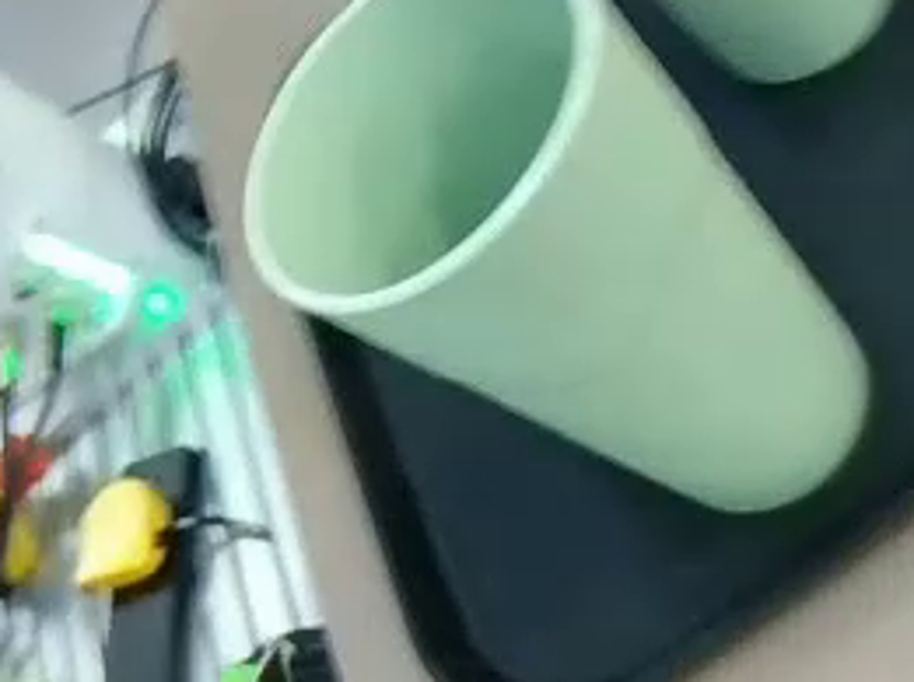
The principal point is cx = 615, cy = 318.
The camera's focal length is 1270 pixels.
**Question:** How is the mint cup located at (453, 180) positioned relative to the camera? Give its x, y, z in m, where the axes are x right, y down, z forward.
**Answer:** (-0.040, -0.038, 0.297)

